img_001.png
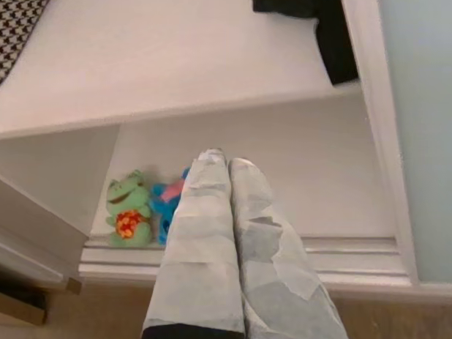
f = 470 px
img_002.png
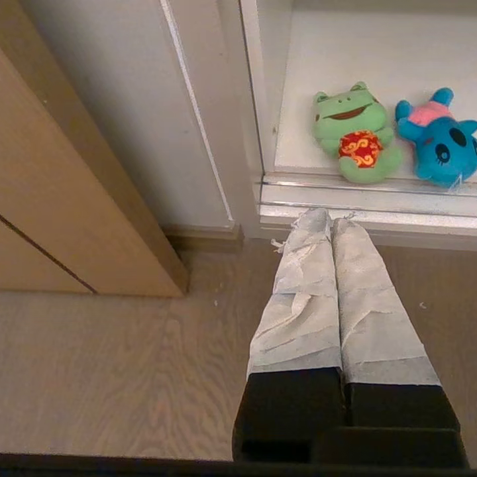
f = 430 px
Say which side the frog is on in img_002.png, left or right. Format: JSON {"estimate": "right"}
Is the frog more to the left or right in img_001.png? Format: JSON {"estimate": "left"}
